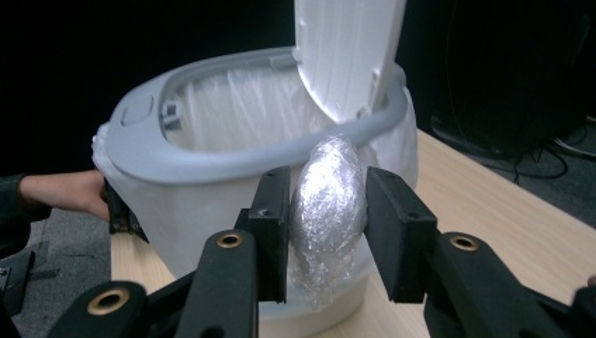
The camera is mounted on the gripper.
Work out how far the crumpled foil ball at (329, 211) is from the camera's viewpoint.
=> I'd estimate 8.8 cm.
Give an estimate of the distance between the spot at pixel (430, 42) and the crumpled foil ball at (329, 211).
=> roughly 165.2 cm
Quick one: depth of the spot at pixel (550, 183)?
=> Its depth is about 140.0 cm.
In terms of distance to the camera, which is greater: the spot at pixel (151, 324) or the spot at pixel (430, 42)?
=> The more distant is the spot at pixel (430, 42).
